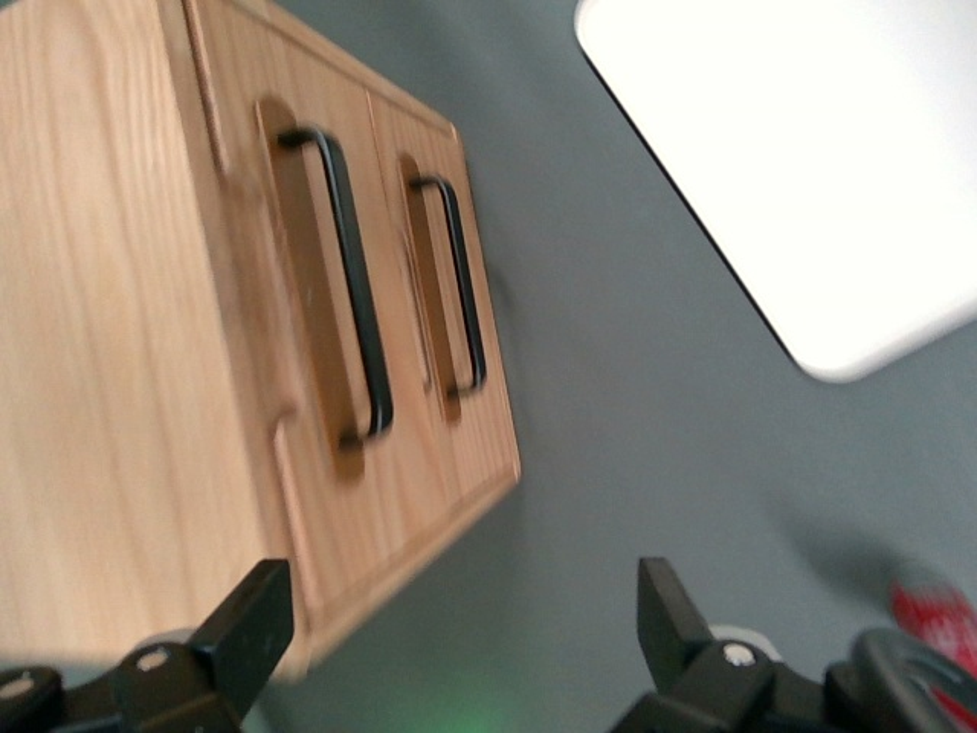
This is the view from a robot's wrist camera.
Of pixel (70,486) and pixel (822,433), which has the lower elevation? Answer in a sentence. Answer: Pixel (822,433) is lower.
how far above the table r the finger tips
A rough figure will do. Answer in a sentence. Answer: I'd estimate 40 cm.
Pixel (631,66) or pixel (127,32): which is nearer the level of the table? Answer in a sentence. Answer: It's pixel (631,66).
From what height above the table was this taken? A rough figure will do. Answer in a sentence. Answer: The camera is at 54 cm.
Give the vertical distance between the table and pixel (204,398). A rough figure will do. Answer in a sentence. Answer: It's 34 cm up.
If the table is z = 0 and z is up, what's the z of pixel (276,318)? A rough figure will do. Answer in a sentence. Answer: It's 31 cm up.
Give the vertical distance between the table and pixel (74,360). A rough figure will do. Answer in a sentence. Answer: Its height is 34 cm.
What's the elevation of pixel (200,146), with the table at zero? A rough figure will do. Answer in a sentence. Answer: It's 33 cm up.
